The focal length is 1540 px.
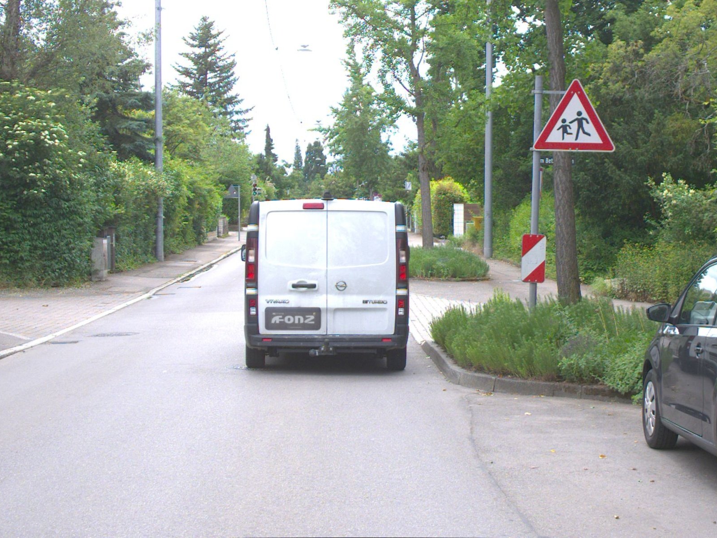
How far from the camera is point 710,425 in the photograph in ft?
36.4

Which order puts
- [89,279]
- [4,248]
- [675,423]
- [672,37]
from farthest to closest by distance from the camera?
[672,37] → [89,279] → [4,248] → [675,423]

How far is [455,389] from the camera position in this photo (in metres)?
15.5

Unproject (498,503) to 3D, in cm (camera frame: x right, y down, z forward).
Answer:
(81, 135, 891)

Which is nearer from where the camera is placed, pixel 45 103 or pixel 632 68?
pixel 45 103

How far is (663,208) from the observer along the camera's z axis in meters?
40.2

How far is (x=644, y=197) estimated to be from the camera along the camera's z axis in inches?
1532

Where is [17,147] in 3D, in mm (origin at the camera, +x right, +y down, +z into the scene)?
(-7642, -2694, 34352)

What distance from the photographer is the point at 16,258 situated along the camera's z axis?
34.8m

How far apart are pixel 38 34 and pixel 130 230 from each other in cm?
940

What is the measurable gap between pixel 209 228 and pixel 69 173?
35.9m

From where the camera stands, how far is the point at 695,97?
39.3 m

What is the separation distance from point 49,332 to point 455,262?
16966mm

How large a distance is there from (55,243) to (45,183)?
1597 mm

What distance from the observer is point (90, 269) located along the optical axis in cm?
3703

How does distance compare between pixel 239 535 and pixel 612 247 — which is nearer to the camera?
pixel 239 535

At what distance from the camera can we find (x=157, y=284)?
128ft

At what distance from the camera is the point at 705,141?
1493 inches

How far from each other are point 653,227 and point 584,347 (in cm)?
2621

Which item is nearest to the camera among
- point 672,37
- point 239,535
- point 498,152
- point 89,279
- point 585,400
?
point 239,535

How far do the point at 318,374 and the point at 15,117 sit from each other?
62.5 feet

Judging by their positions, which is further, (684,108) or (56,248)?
(684,108)

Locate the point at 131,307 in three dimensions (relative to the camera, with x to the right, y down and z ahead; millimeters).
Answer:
(-4505, 763, 30407)
